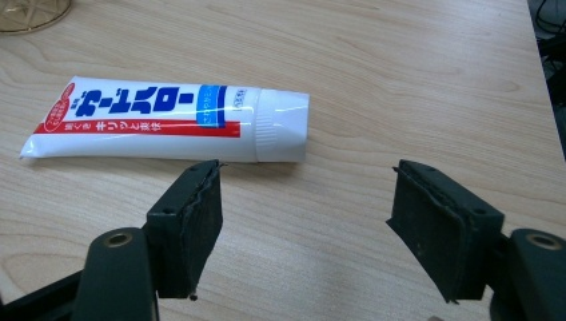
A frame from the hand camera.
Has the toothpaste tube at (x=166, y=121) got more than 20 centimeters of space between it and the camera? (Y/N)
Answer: N
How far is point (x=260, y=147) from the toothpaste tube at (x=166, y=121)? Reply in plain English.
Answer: Approximately 5 centimeters.
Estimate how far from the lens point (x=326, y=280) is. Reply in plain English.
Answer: About 13 centimeters.
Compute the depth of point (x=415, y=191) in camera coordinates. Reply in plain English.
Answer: I'd estimate 9 centimeters.
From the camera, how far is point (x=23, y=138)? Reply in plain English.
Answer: It's 17 centimeters away.
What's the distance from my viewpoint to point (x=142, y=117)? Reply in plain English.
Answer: 15 centimeters from the camera.
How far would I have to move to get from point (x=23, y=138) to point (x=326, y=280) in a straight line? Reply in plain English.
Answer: Close to 19 centimeters.
